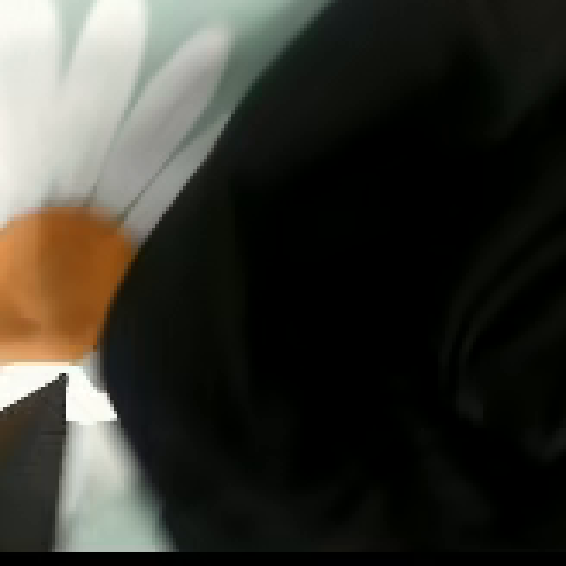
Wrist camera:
Question: Is point 94,505 farther from the camera than point 132,112?
Answer: Yep.

Question: camera to point 119,132 distance pls
Report lengths in mm.
Answer: Around 159 millimetres.

Question: What is the distance between the camera and point 191,94 in mm?
Answer: Around 165 millimetres.

Question: Where along the depth axis is point 215,108, counting from the camera in mm?
Answer: Around 168 millimetres.

Question: What's the straight distance from point 94,505 over to point 119,132 in mm?
Answer: Around 91 millimetres.

